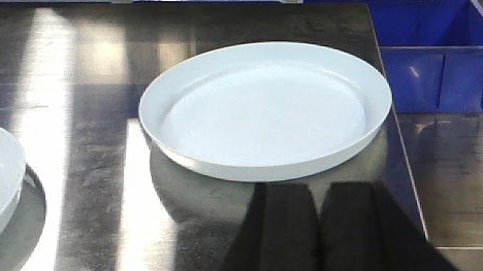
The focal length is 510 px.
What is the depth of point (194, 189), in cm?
32.2
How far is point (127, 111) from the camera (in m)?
0.40
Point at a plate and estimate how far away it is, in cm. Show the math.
Location: (258, 111)
Edges: (139, 111), (388, 111)
Span in pixels = 388 - 139 = 249 px
Actual span ~ 17.8 cm
Distance from the camera = focal length * actual span / span in pixels = 510 * 17.8 / 249 = 36.5 cm
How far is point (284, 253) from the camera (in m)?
0.09
